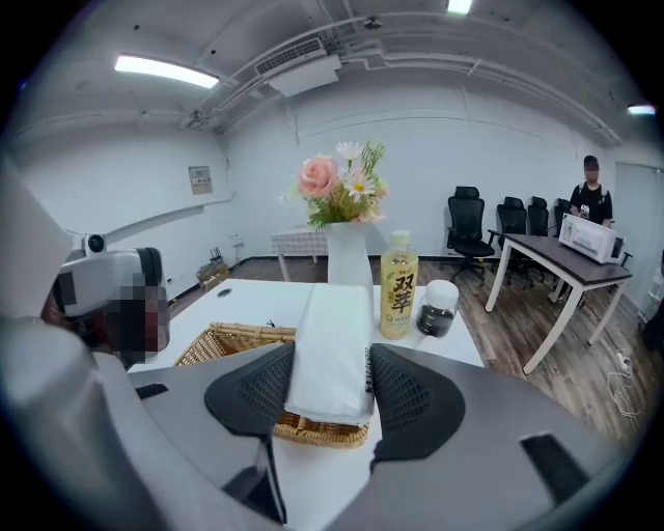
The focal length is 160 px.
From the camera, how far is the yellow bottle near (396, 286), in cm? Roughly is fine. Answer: Maybe 23 cm.
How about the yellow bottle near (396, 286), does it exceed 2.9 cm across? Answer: yes
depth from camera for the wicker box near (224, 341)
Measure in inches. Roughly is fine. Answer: Roughly 10 in from the viewpoint.
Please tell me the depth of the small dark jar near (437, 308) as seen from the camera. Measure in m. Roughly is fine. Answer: That's 0.25 m.
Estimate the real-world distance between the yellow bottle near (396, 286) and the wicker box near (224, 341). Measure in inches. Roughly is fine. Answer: Approximately 13 in.
